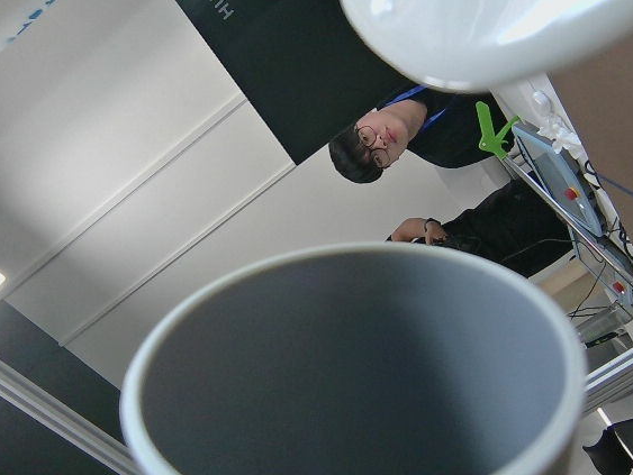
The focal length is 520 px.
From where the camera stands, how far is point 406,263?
134mm

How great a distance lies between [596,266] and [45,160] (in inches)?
97.10

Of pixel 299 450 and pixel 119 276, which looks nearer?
pixel 299 450

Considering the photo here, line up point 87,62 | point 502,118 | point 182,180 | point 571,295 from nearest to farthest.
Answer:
point 502,118 → point 571,295 → point 87,62 → point 182,180

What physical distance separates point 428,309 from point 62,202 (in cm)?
288.3

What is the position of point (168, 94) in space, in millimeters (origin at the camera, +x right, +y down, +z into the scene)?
(-717, -691, 2523)

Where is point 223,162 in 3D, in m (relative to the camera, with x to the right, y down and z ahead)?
(-0.478, -0.387, 2.672)

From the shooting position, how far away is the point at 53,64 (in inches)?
95.80

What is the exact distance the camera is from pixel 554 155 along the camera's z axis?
1173mm

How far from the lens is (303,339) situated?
14.0cm

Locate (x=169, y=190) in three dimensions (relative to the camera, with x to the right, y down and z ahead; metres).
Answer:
(-0.763, -0.245, 2.700)

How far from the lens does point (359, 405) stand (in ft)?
0.498

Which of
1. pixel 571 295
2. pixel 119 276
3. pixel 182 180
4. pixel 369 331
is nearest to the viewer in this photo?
pixel 369 331

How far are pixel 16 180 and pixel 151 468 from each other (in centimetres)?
295.7

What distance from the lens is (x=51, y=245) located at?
275.8 centimetres

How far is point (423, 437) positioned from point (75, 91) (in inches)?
107.12

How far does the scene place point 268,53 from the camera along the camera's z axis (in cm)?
71.7

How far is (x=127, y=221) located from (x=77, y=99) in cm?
64.9

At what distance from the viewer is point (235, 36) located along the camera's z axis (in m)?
0.720

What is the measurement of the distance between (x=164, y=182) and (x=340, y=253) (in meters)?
2.683

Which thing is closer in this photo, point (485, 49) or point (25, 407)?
point (485, 49)

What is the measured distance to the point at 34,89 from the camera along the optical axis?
2467 mm

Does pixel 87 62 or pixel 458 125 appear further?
pixel 87 62
